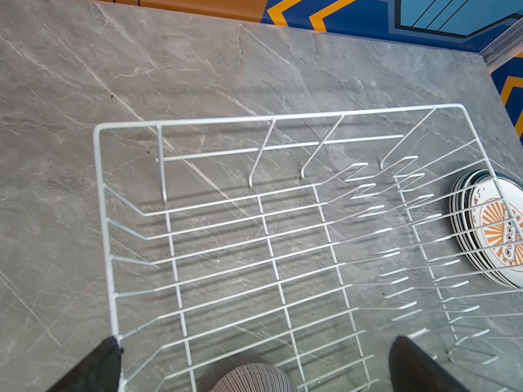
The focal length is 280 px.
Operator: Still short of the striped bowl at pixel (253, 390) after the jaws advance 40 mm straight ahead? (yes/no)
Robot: Yes.
